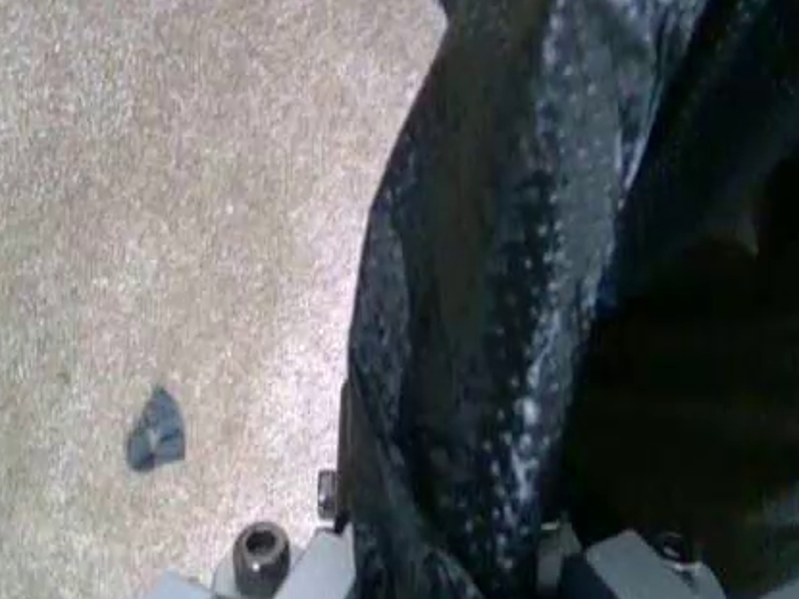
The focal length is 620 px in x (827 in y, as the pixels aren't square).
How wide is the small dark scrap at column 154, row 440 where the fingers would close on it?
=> Approximately 3.7 centimeters
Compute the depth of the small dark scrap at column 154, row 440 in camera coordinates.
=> Approximately 44.3 centimeters
